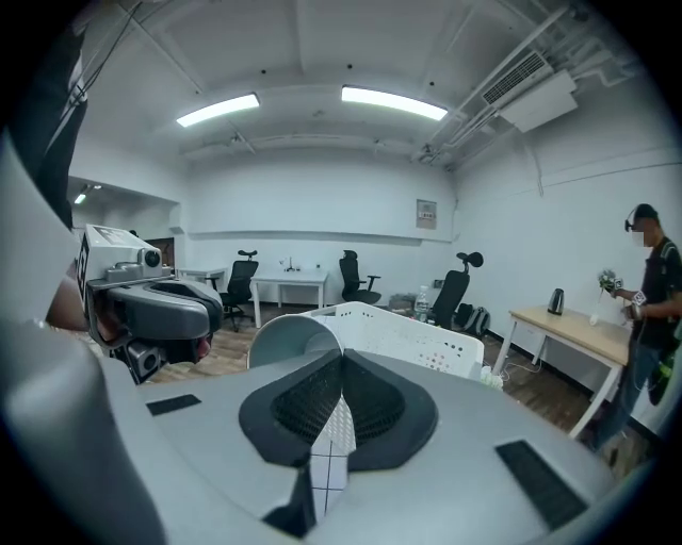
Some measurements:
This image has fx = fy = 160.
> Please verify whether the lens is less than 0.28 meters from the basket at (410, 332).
nope
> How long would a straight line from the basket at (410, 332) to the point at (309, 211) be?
around 2.80 meters
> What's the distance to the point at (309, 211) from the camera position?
around 2.76 meters
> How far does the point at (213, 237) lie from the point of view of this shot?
around 2.76 meters
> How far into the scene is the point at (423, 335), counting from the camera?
around 0.34 meters
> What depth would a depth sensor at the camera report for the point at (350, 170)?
around 2.68 meters
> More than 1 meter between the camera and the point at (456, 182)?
yep
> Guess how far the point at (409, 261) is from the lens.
around 3.02 meters
